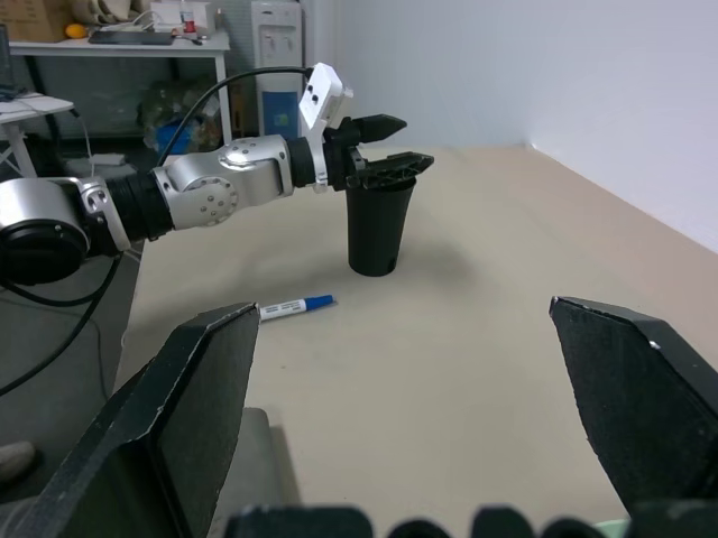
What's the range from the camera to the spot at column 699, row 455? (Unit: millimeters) Around 62 millimeters
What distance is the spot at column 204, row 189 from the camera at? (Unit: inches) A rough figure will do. Around 15 inches
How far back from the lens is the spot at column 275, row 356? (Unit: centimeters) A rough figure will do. Around 40 centimeters
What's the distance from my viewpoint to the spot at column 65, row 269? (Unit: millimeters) Around 334 millimeters
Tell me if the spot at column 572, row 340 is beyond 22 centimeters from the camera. No
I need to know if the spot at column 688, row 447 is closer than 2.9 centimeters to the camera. No
